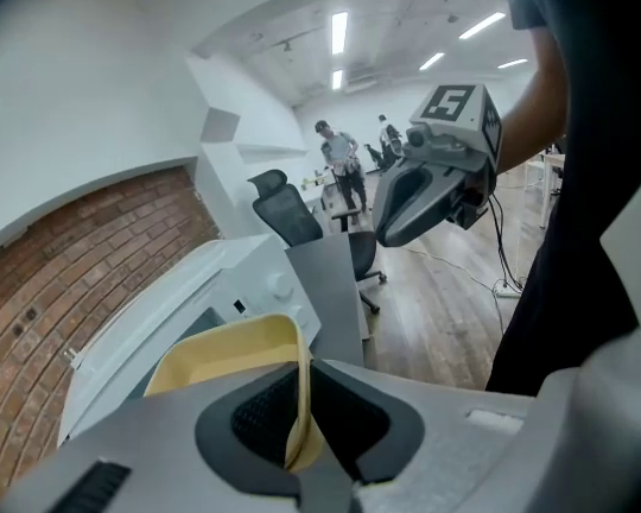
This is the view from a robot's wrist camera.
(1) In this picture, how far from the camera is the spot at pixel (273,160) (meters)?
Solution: around 2.375 m
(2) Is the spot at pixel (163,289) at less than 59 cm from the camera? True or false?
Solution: true
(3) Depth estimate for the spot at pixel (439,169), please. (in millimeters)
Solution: around 161 mm
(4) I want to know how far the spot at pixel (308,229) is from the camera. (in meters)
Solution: around 1.347 m
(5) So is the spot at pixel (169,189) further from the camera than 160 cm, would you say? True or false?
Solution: false
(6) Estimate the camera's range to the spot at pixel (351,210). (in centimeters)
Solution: around 140.3 cm
